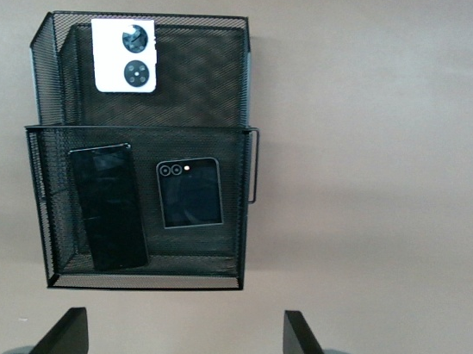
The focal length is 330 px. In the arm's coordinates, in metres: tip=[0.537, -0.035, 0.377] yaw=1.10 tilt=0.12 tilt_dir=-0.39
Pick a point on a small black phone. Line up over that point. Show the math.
Small black phone: pixel (189, 193)
Going straight down, the gripper lands at: (197, 201)
Error right in the picture ≈ -0.009 m
Error up in the picture ≈ 0.010 m
Picture right, in the arm's axes = (cos(yaw), sin(yaw)) = (cos(1.10), sin(1.10)) = (0.454, 0.891)
Picture up, in the arm's axes = (-sin(yaw), cos(yaw)) = (-0.891, 0.454)
Move = error right × picture right + error up × picture up = -0.009 × (0.454, 0.891) + 0.010 × (-0.891, 0.454) = (-0.013, -0.003) m
Target = tip + move = (0.537, -0.035) + (-0.013, -0.003) = (0.524, -0.038) m
Length of the move = √((-0.013)² + (-0.003)²) = 0.013 m
Lined up before the move (within 0.02 m)? 0.013 < 0.02, so yes
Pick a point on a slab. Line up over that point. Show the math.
Slab: pixel (109, 206)
Going straight down, the gripper lands at: (197, 201)
Error right in the picture ≈ -0.104 m
Error up in the picture ≈ -0.006 m
Picture right, in the arm's axes = (cos(yaw), sin(yaw)) = (cos(1.10), sin(1.10)) = (0.454, 0.891)
Picture up, in the arm's axes = (-sin(yaw), cos(yaw)) = (-0.891, 0.454)
Move = error right × picture right + error up × picture up = -0.104 × (0.454, 0.891) + (-0.006) × (-0.891, 0.454) = (-0.042, -0.095) m
Target = tip + move = (0.537, -0.035) + (-0.042, -0.095) = (0.495, -0.130) m
Length of the move = √((-0.042)² + (-0.095)²) = 0.104 m
Lined up before the move (within 0.02 m)? 0.104 ≥ 0.02, so no
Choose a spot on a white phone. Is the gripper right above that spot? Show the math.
White phone: pixel (124, 55)
Going straight down, the gripper lands at: (197, 201)
Error right in the picture ≈ -0.086 m
Error up in the picture ≈ 0.171 m
Picture right, in the arm's axes = (cos(yaw), sin(yaw)) = (cos(1.10), sin(1.10)) = (0.454, 0.891)
Picture up, in the arm's axes = (-sin(yaw), cos(yaw)) = (-0.891, 0.454)
Move = error right × picture right + error up × picture up = -0.086 × (0.454, 0.891) + 0.171 × (-0.891, 0.454) = (-0.191, 0.001) m
Target = tip + move = (0.537, -0.035) + (-0.191, 0.001) = (0.346, -0.034) m
Length of the move = √((-0.191)² + 0.001²) = 0.191 m
Lined up (within 0.02 m)? 0.191 ≥ 0.02, so no
